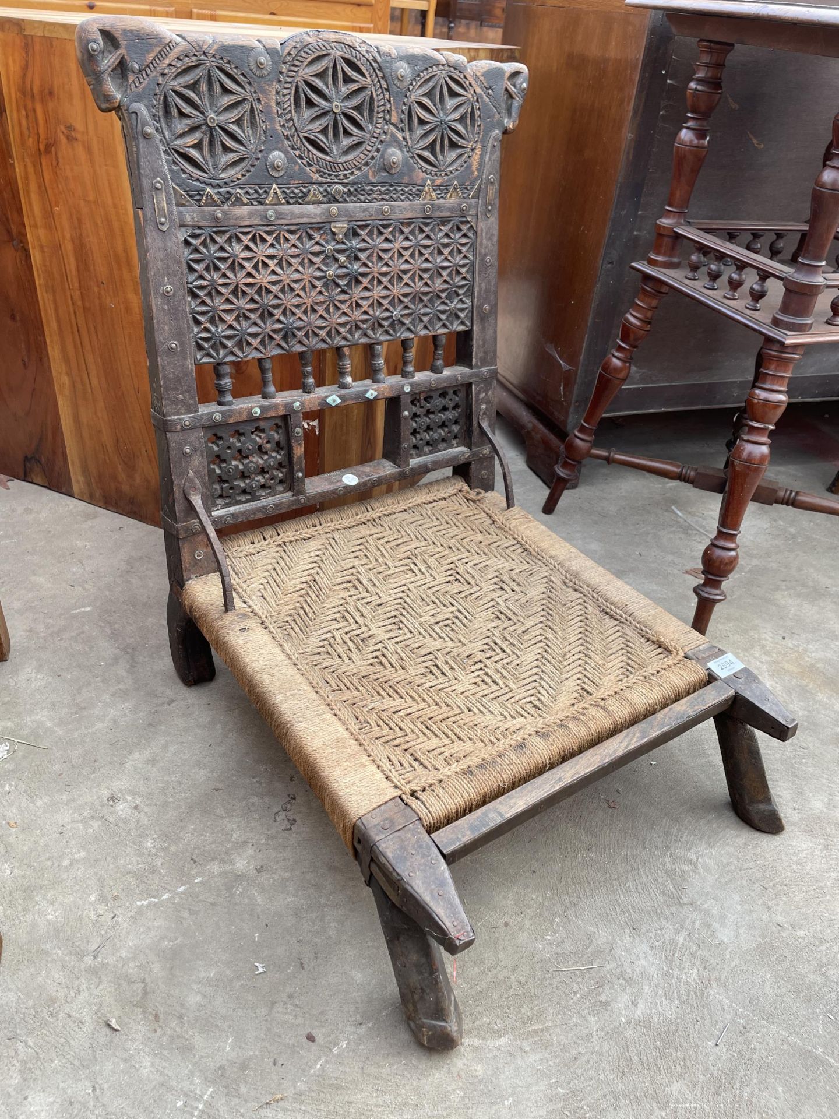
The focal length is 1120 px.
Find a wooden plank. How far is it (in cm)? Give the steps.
Position in the image: (580, 772)
Edges: (441, 848), (729, 689)
Size in the image = sqrt((729 - 441)**2 + (848 - 689)**2) = 329 px
Actual size ~ 30.8 cm
Depth = focal length * actual size / size in the image = 1120 * 30.8 / 329 = 104.9 cm
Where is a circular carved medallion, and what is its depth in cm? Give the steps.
Position in the image: (334, 105)
Edges: (322, 38), (344, 177)
Size in the image = sqrt((344 - 322)**2 + (177 - 38)**2) = 141 px
Actual size ~ 14.0 cm
Depth = focal length * actual size / size in the image = 1120 * 14.0 / 141 = 111.2 cm
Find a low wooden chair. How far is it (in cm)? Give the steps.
Position in the image: (398, 581)
Edges: (226, 41), (453, 1043)
Size in the image = sqrt((453 - 226)**2 + (1043 - 41)**2) = 1027 px
Actual size ~ 106.0 cm
Depth = focal length * actual size / size in the image = 1120 * 106.0 / 1027 = 115.6 cm
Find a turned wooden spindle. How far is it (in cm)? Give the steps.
Position in the image: (657, 257)
Edges: (553, 509), (727, 42)
Size in the image = sqrt((727 - 553)**2 + (509 - 42)**2) = 498 px
Actual size ~ 67.3 cm
Depth = focal length * actual size / size in the image = 1120 * 67.3 / 498 = 151.4 cm
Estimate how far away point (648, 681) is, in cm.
112.7
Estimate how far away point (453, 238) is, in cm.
125.6
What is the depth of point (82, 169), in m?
1.418
